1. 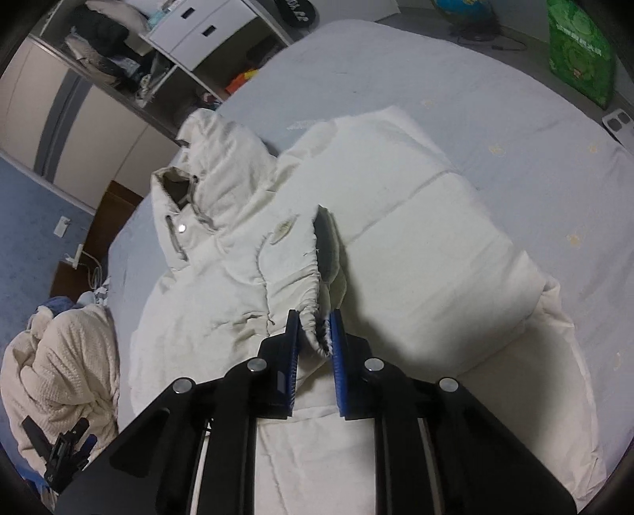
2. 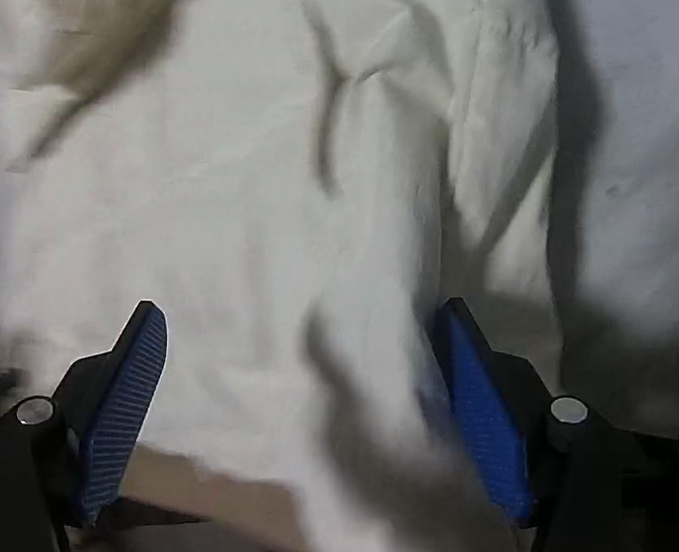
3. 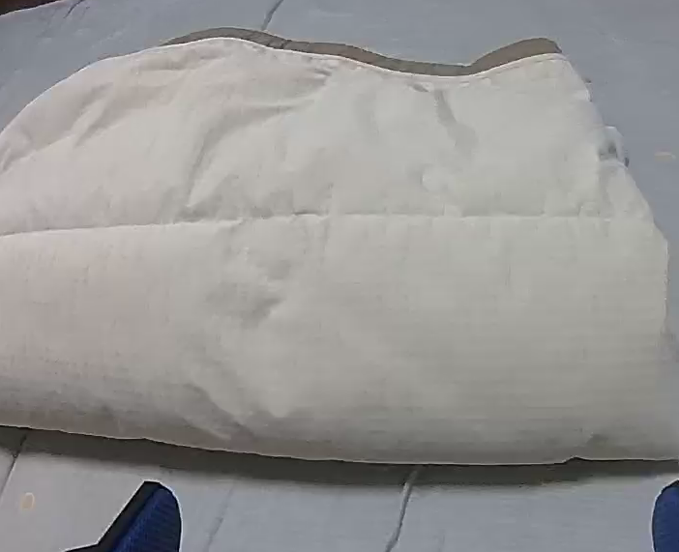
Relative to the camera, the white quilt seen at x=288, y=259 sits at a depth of 26cm.
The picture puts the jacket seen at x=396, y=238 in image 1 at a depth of 16cm.
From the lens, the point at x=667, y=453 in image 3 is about 24cm away.
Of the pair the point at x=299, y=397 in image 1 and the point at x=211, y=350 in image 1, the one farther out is the point at x=211, y=350 in image 1.
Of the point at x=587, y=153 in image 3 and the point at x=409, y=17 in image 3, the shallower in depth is the point at x=587, y=153 in image 3.
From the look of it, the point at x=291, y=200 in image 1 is 25cm from the camera.
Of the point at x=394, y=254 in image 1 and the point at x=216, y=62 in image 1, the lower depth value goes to the point at x=394, y=254 in image 1.
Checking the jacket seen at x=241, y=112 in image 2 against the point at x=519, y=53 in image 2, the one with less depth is the point at x=519, y=53 in image 2.
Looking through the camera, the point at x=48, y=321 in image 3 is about 28cm away.
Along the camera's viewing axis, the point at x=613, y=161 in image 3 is 28cm out.
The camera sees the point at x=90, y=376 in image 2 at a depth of 9cm.
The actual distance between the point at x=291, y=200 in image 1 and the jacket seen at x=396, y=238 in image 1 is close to 13cm.
